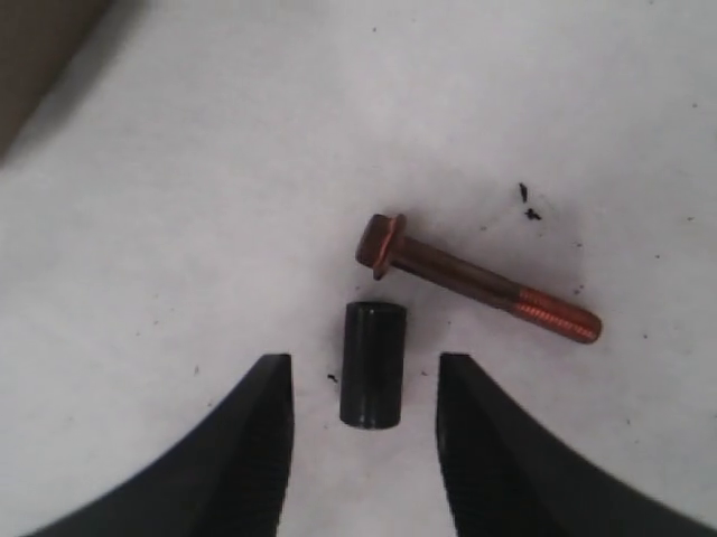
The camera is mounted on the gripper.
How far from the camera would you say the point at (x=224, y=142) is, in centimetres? The depth is 17.0 centimetres.
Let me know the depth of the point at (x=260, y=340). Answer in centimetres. Close to 17.1 centimetres.
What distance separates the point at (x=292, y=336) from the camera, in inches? I'd estimate 6.7 inches.
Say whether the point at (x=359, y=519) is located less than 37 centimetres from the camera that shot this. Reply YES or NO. YES
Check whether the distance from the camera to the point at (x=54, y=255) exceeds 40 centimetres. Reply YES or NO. NO
